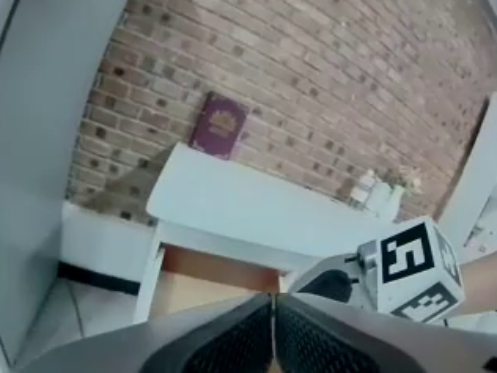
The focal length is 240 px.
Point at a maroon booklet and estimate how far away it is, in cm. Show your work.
Pixel: (217, 123)
Endpoints: (197, 117), (241, 134)
Apparent span = √((241 − 197)² + (134 − 117)²) = 47 px
Real span ≈ 16.9 cm
Distance from the camera = focal length × real span ÷ apparent span = 240 × 16.9 ÷ 47 = 86.3 cm
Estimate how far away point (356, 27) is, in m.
0.903
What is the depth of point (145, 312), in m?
0.337
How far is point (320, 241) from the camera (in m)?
0.509
